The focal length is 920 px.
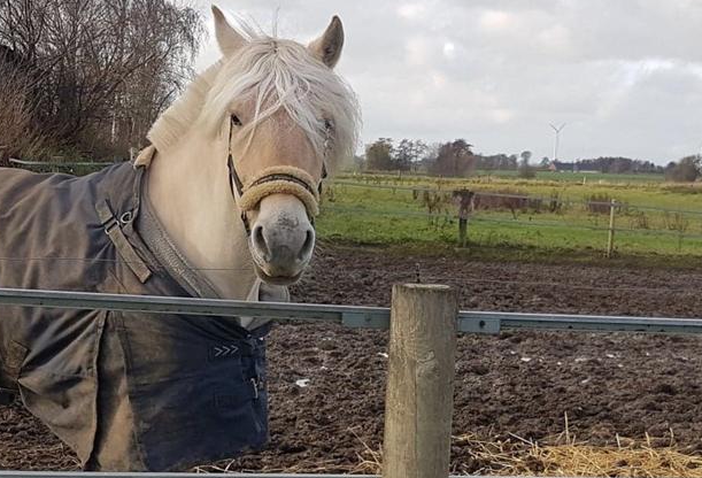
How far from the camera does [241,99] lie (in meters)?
2.93

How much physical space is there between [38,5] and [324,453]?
16511 millimetres

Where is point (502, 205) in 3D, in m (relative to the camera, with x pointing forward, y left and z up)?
(20.57, -3.39, 0.74)

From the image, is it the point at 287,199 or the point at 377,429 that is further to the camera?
the point at 377,429

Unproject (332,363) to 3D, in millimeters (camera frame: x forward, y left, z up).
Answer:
(7725, 156, -1059)

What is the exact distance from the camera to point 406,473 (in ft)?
8.29

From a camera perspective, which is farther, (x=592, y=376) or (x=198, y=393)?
(x=592, y=376)

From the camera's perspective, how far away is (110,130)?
20626 millimetres

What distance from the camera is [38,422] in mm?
5841

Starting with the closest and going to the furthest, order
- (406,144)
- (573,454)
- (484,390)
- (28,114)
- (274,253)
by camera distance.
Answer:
1. (274,253)
2. (573,454)
3. (484,390)
4. (28,114)
5. (406,144)

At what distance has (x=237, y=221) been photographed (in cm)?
301

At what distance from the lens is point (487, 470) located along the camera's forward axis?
5.14 metres

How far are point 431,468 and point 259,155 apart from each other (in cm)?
106

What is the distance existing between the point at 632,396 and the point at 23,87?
45.3ft

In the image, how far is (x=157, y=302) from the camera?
2.52m

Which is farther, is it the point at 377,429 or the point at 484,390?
the point at 484,390

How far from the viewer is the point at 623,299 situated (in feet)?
38.1

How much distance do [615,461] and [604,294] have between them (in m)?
6.87

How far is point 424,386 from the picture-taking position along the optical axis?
249 cm

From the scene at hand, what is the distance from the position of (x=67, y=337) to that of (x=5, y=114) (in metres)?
12.7

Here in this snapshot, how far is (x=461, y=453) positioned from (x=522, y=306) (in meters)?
5.57

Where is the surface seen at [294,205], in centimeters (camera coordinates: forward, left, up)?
(263, 16, 9)

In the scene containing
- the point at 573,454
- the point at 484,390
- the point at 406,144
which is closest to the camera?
the point at 573,454
